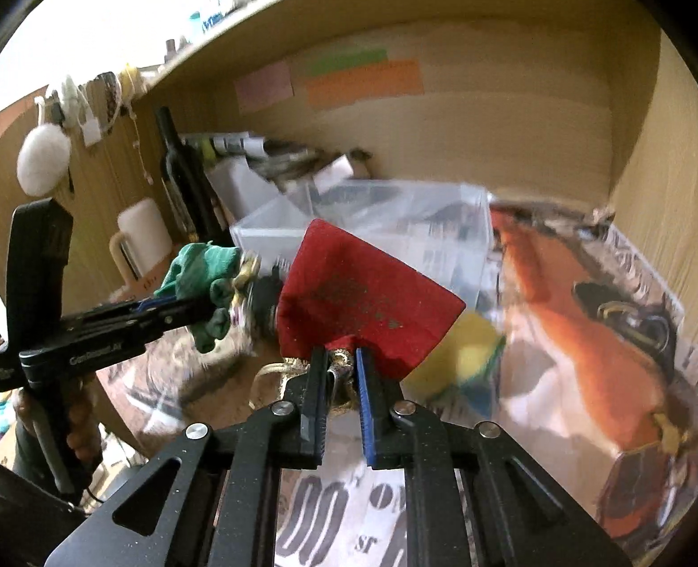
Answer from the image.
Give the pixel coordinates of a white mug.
(x=139, y=238)
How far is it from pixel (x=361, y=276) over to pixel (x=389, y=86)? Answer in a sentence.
In the real scene, pixel (x=361, y=276) and pixel (x=389, y=86) are separated by 40.0 centimetres, point to point.
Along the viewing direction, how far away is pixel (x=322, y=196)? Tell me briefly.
The scene depth at pixel (x=322, y=196) is 39.4 centimetres.
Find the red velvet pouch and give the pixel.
(x=364, y=301)
